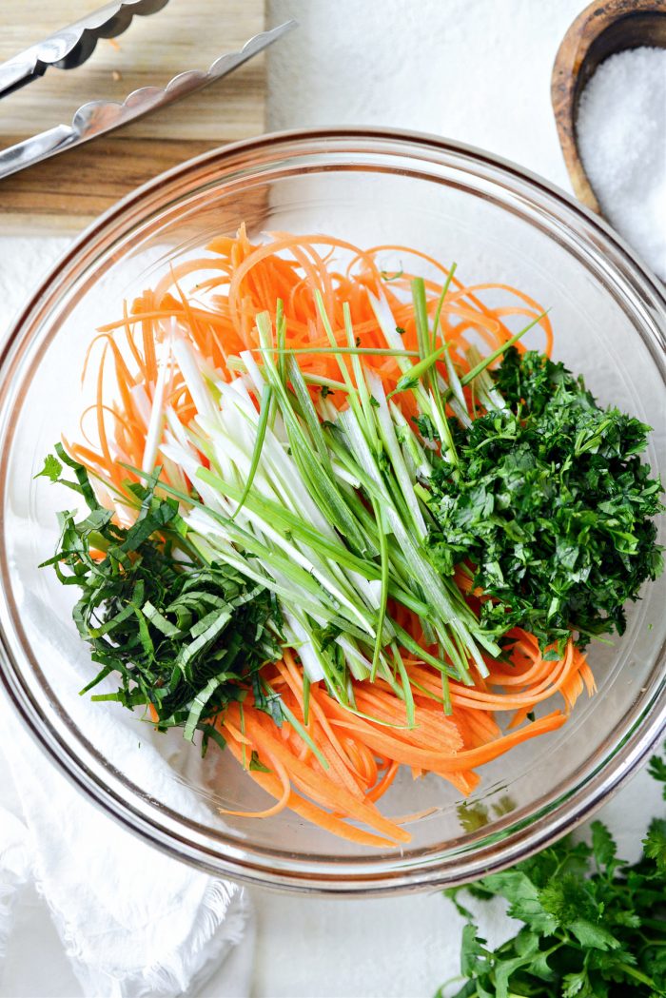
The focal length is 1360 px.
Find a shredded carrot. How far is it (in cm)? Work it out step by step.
Location: (377, 715)
Edges: (242, 231), (421, 815)
Span in the image = sqrt((421 - 242)^2 + (815 - 231)^2) = 611 px
Actual span: about 19.5 cm
Depth = focal length * actual span / span in the image = 1360 * 19.5 / 611 = 43.4 cm
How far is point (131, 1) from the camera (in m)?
0.452
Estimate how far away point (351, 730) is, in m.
0.426
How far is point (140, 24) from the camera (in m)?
0.473
